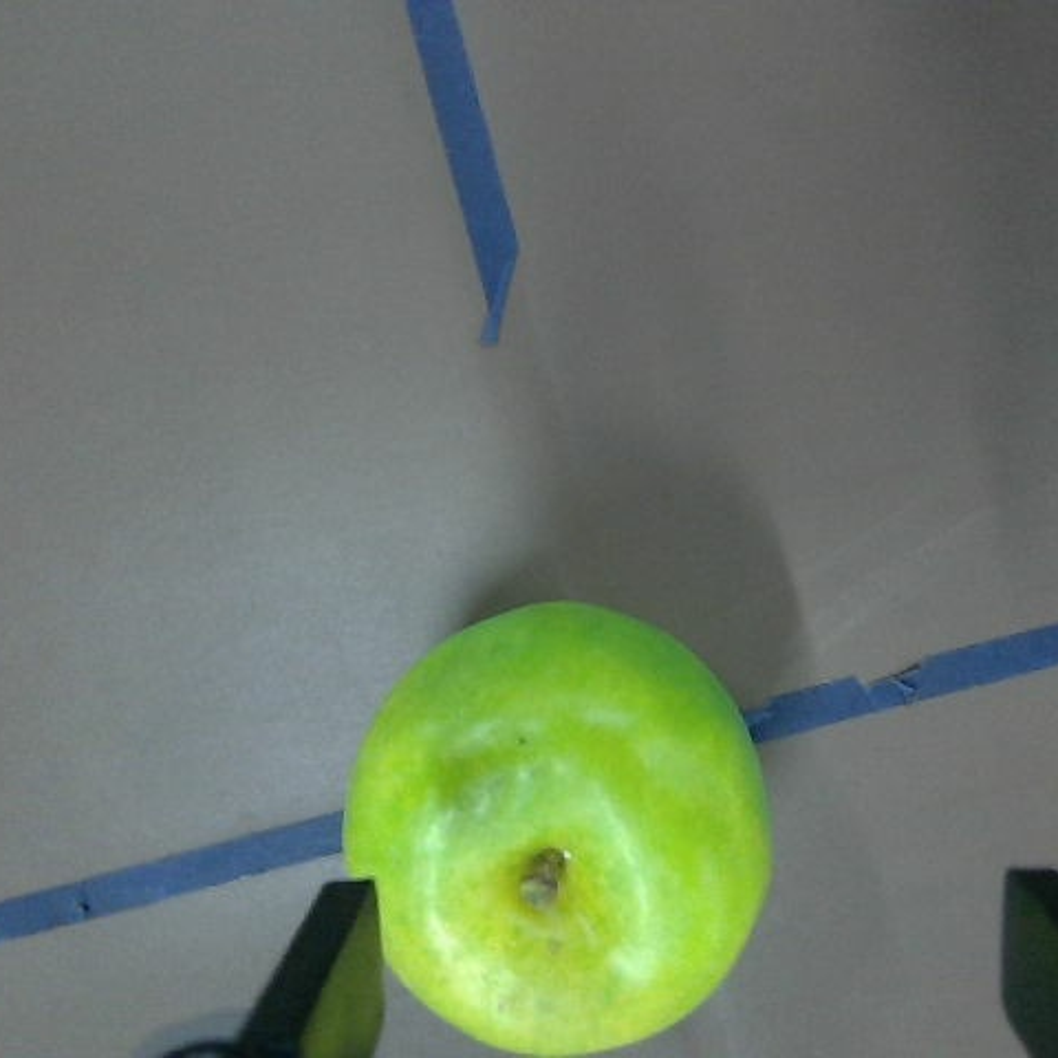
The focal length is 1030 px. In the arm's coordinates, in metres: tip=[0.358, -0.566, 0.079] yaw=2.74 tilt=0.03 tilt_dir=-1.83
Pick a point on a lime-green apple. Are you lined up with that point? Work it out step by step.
Lime-green apple: pixel (556, 821)
Going straight down, the gripper lands at: (679, 866)
Gap right in the image ≈ -0.021 m
Gap up in the image ≈ 0.008 m
Image right, in the arm's axes = (cos(yaw), sin(yaw)) = (cos(2.74), sin(2.74)) = (-0.920, 0.391)
Image up, in the arm's axes = (-sin(yaw), cos(yaw)) = (-0.391, -0.920)
Move = gap right * image right + gap up * image up = -0.021 * (-0.920, 0.391) + 0.008 * (-0.391, -0.920) = (0.016, -0.016) m
New position = tip + move = (0.358, -0.566) + (0.016, -0.016) = (0.374, -0.582) m
Length of the move = sqrt(0.016^2 + (-0.016)^2) = 0.023 m
Lined up (within 0.02 m)? 0.023 >= 0.02, so no
